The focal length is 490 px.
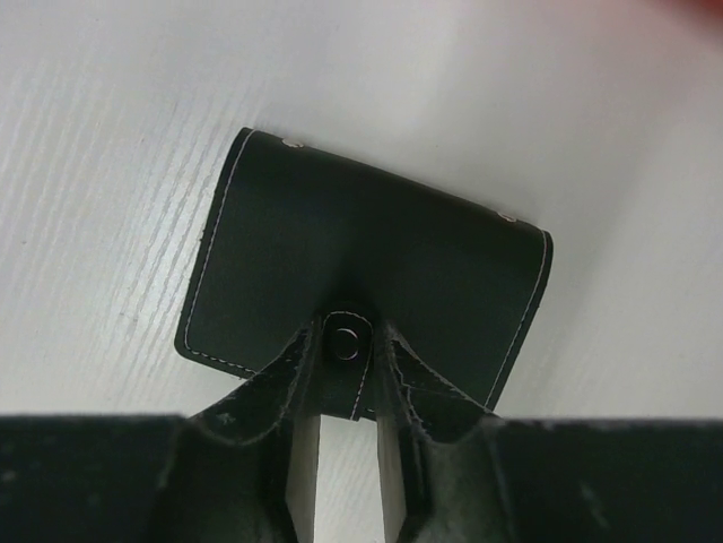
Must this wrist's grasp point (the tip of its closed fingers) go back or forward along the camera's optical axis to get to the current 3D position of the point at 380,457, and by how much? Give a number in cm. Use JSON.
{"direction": "back", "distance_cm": 2.6}

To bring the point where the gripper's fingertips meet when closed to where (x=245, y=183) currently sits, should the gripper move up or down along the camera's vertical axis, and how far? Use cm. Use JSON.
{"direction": "up", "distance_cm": 4.3}

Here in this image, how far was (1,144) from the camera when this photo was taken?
0.507ft

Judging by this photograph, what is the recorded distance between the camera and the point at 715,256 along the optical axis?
0.17m

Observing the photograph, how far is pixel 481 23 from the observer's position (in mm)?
157

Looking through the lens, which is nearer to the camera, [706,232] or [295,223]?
[295,223]

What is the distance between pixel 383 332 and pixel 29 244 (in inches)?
4.83

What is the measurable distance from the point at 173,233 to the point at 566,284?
5.35 inches

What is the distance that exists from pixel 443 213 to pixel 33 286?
138mm

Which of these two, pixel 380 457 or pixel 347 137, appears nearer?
pixel 380 457

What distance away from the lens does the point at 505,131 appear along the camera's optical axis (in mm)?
163

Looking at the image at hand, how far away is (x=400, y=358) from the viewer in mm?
109

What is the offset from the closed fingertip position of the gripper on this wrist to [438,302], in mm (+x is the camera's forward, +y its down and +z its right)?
(2, -8, 28)

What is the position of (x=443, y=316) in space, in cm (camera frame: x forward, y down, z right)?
(15.3, 1.4, 2.5)

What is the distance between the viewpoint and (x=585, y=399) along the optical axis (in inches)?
7.03

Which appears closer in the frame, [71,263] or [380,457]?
[380,457]

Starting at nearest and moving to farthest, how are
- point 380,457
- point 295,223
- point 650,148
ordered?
point 380,457 < point 295,223 < point 650,148

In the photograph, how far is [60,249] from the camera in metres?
0.16

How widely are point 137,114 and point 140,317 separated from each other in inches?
2.64

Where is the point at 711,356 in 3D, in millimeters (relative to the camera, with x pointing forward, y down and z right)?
(179, 31, 128)

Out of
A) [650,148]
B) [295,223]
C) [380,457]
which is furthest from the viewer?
[650,148]

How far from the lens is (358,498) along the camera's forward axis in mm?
180

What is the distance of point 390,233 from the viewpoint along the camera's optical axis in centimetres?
14.7

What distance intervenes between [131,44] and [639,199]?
0.18 meters

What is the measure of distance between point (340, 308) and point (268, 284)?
2.3 centimetres

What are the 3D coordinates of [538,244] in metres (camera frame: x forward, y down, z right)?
(0.153, -0.008, 0.055)

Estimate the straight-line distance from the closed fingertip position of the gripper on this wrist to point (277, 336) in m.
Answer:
0.02
